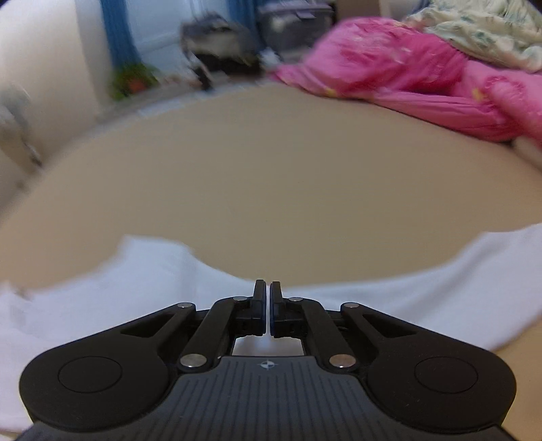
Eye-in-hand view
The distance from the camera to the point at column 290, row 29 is 145.0 centimeters.
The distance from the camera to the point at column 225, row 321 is 8.1 centimeters.
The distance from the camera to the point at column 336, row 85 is 70.6 centimeters.
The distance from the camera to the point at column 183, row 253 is 25.0 centimeters.
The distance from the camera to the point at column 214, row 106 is 88.9 centimeters.
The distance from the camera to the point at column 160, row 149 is 58.8 centimeters.
